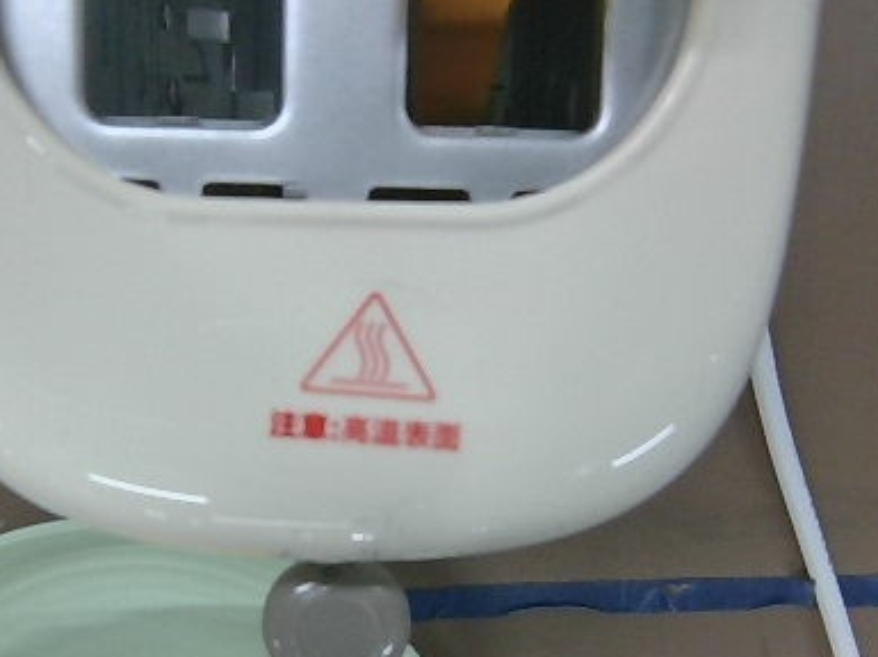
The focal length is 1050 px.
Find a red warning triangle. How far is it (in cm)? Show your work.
Location: (370, 361)
Endpoints: (367, 395), (377, 292)
Size in the image = sqrt((377 - 367)**2 + (395 - 292)**2) = 103 px
Actual size ~ 1.4 cm
Depth = focal length * actual size / size in the image = 1050 * 1.4 / 103 = 14.3 cm
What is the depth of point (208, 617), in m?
0.30
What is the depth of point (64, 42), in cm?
13.7
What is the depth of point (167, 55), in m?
0.17
